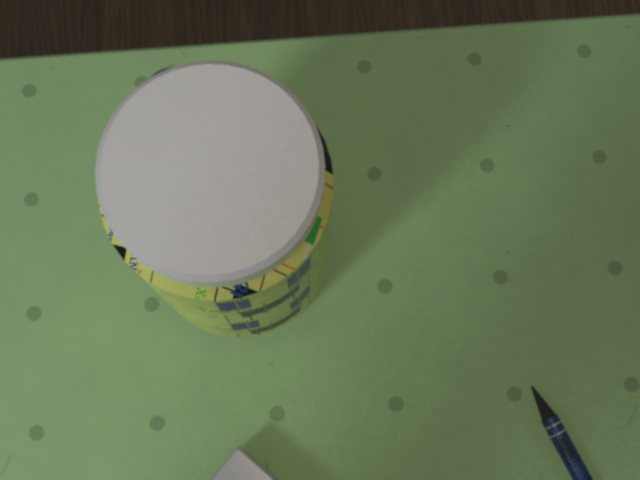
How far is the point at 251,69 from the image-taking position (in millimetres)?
309

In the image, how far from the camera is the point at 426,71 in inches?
18.16

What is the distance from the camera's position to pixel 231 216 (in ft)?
0.98

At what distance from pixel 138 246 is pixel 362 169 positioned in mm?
176

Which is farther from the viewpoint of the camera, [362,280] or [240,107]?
[362,280]

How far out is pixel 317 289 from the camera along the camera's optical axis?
43.1cm

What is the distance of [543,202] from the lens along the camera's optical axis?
449 mm

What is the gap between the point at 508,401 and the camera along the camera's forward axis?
43.1cm

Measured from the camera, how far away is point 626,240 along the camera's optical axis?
0.45m

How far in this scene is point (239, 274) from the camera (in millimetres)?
296

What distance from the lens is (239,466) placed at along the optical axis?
401mm

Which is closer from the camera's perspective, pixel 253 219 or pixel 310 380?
pixel 253 219

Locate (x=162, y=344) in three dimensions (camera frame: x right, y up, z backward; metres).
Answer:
(-0.071, -0.047, -0.434)

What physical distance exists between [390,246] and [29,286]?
165 mm

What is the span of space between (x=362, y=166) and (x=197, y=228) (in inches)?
6.59

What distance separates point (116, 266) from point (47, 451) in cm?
8.6

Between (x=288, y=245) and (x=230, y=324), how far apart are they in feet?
0.30

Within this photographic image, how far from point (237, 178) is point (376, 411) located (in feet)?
0.55

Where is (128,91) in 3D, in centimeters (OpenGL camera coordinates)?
(-9.0, 7.0, -45.7)

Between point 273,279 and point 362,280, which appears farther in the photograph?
point 362,280

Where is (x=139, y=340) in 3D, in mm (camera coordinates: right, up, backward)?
(-81, -45, -434)
